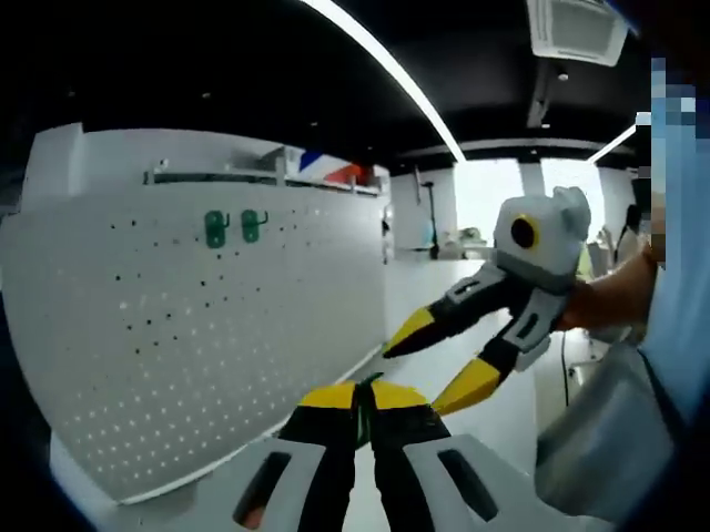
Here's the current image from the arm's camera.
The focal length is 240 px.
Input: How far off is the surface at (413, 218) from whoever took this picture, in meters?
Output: 4.920
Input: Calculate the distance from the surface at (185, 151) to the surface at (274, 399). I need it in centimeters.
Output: 289.2
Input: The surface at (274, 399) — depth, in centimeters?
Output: 30.9
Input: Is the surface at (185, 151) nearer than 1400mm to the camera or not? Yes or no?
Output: no
